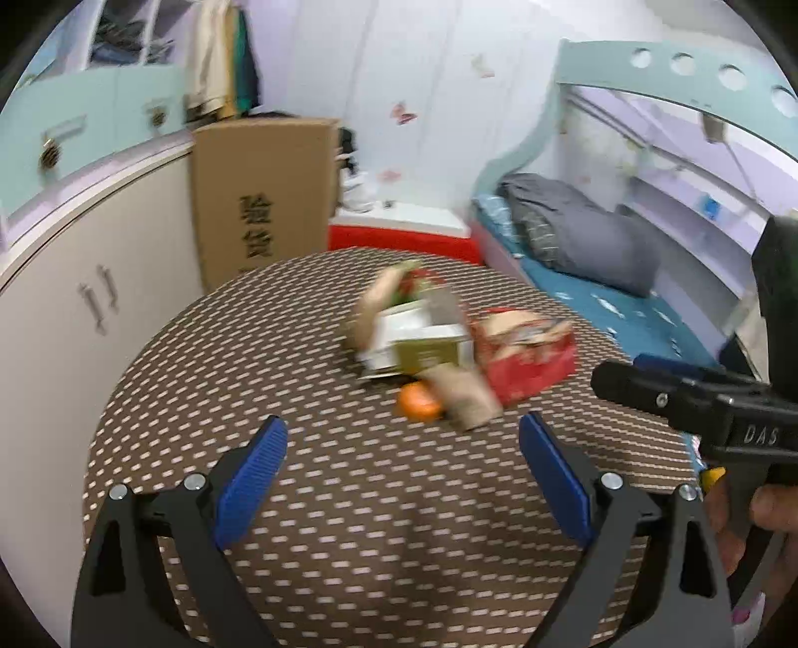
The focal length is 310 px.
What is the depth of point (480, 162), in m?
1.462
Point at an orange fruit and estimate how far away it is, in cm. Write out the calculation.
Location: (419, 403)
Edge pixels: (404, 385), (432, 421)
Apparent span = √((432 − 404)² + (421 − 385)²) = 46 px
True span ≈ 3.3 cm
Distance = focal length × true span / apparent span = 310 × 3.3 / 46 = 22.2 cm
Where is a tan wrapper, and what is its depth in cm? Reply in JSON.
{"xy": [464, 394], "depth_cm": 19.8}
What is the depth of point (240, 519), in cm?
6.6
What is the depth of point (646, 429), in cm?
23.8
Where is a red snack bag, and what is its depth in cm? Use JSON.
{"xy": [529, 359], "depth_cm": 23.6}
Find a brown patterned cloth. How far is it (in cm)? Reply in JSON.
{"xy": [250, 359], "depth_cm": 22.1}
